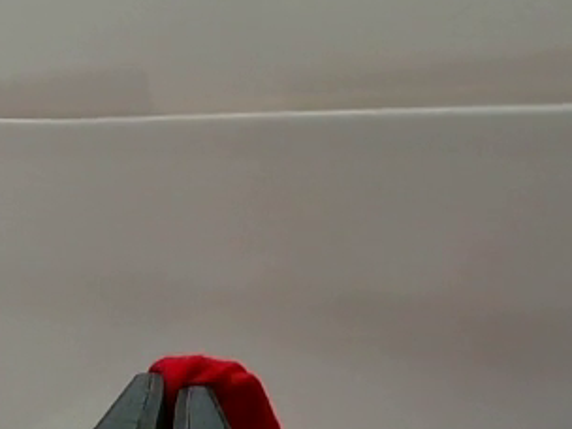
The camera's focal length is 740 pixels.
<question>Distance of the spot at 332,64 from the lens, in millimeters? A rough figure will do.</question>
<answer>about 699 millimeters</answer>
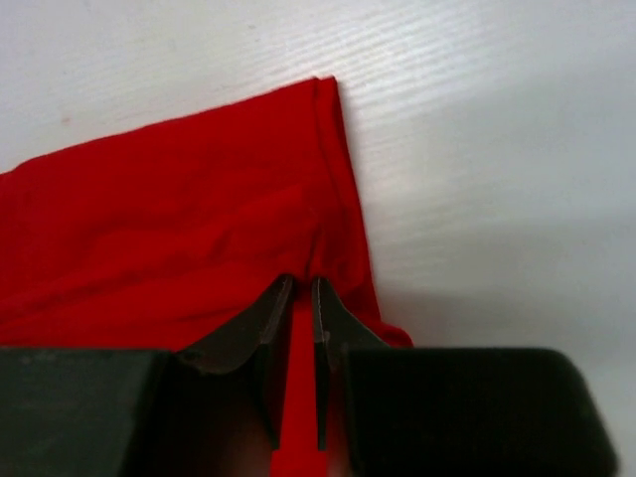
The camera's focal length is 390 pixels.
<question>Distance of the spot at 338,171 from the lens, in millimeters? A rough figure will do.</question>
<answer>about 162 millimeters</answer>
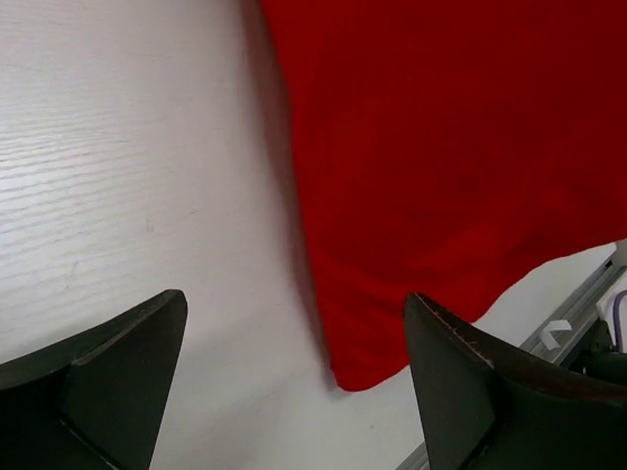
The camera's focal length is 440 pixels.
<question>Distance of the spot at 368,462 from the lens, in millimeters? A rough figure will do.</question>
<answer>about 279 millimeters</answer>
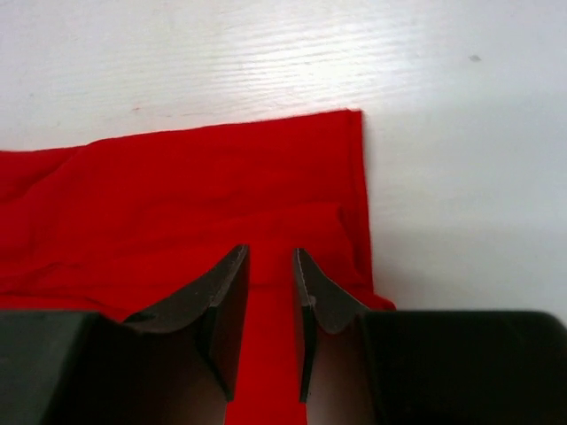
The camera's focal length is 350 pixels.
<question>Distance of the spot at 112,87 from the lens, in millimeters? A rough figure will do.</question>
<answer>about 231 millimeters</answer>
